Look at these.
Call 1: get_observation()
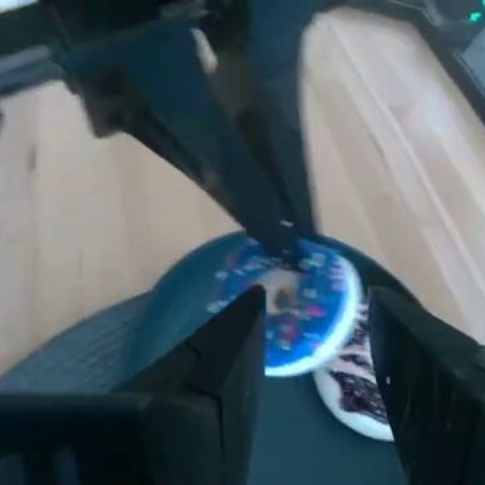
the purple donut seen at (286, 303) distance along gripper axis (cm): 2.1
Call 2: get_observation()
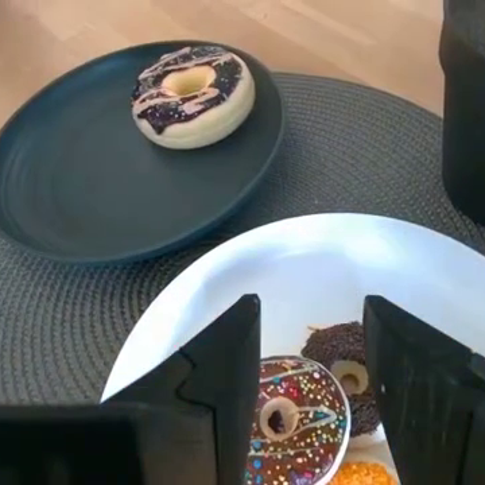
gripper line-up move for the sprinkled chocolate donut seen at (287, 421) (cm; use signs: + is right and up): -0.7, -5.7
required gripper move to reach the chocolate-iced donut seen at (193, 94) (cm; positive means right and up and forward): -6.6, 4.5, 19.9
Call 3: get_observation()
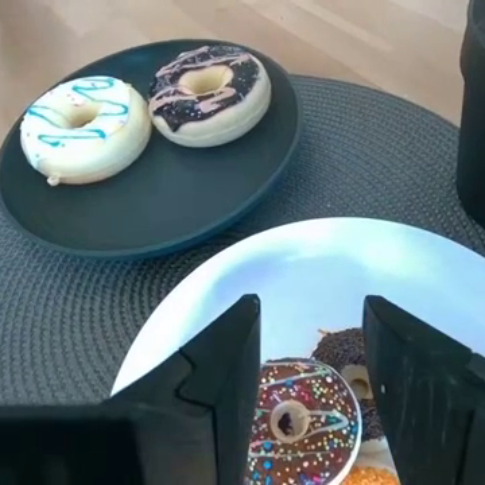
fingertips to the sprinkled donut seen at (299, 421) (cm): 6.5
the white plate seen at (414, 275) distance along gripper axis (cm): 10.5
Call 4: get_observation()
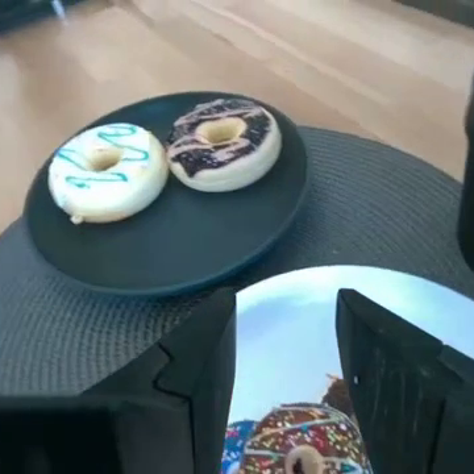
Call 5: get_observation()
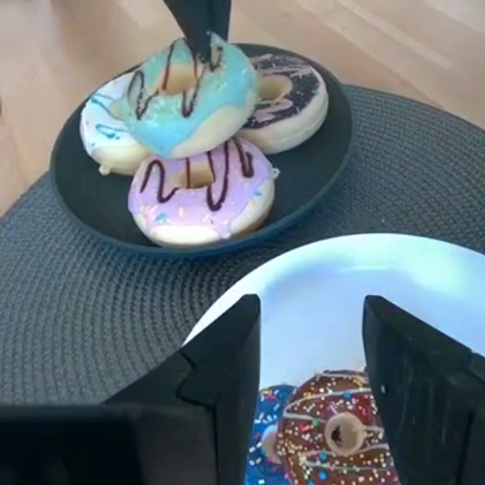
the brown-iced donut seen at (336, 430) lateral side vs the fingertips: right
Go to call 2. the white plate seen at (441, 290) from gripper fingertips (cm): 12.2
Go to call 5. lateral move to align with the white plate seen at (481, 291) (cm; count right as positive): 9.0
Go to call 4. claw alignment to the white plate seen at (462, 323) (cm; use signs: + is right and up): 9.4, -6.0
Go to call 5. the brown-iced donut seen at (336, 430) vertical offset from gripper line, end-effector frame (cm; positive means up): -6.5
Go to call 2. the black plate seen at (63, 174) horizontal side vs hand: left
